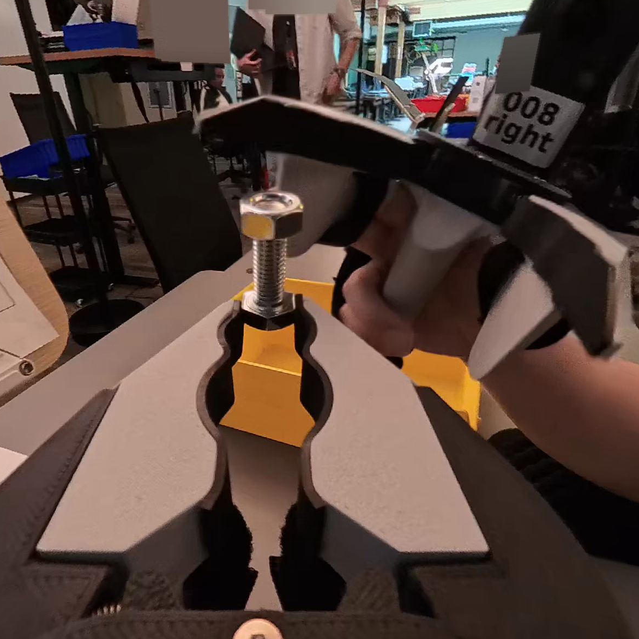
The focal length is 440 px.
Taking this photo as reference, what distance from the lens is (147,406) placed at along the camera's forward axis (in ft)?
0.28

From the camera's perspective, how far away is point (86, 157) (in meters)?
2.22

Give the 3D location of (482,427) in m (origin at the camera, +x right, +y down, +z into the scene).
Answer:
(0.173, 0.118, 0.494)

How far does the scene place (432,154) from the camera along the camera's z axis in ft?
0.66

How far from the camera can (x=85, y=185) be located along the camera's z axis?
230.4 centimetres

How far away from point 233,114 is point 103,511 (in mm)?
115

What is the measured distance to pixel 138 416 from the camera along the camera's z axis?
83 mm

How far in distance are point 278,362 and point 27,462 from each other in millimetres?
529

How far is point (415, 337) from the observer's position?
0.807 ft

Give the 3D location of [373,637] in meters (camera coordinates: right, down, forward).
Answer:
(0.006, 0.037, 0.050)

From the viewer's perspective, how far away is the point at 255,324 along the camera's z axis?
133 mm

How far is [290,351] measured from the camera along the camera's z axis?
0.62 m

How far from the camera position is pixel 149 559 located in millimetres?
61

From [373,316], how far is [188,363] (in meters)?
0.13

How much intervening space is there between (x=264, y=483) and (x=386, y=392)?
0.35m

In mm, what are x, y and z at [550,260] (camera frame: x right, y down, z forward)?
(67, -17, 139)

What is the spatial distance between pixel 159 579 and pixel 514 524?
53 millimetres

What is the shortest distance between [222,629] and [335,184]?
6.43 inches
